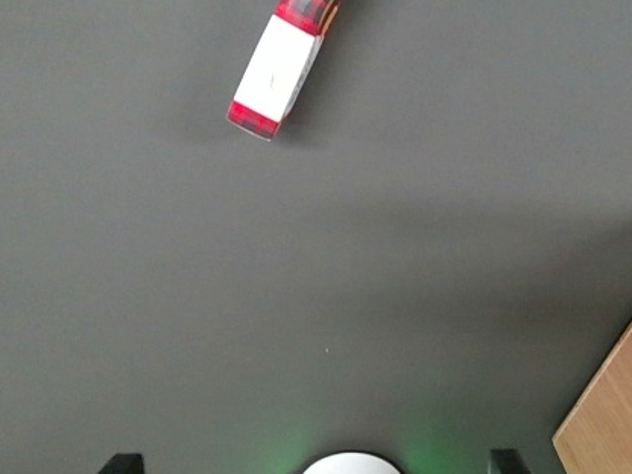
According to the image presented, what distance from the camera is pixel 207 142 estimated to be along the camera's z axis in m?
0.601

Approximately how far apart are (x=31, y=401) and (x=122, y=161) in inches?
13.07

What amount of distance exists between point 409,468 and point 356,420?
10.3cm

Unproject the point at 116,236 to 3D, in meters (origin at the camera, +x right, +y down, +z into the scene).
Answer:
(-0.211, 0.000, 0.642)

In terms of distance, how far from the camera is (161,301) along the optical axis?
66.7 centimetres

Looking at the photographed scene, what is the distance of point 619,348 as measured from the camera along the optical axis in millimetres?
636

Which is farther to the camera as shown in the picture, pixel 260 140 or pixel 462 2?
pixel 260 140

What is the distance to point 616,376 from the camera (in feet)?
2.035

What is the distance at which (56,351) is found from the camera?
2.288ft

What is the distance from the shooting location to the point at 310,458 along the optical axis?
733 mm

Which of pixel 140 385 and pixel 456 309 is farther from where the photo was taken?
pixel 140 385

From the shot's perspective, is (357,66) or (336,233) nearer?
(357,66)

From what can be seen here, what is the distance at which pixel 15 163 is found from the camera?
0.621 meters

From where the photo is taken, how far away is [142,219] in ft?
2.081

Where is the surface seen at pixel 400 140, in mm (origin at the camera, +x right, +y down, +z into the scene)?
(84, -96, 588)

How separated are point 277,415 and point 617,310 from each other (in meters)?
0.416

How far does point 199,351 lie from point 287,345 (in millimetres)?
103
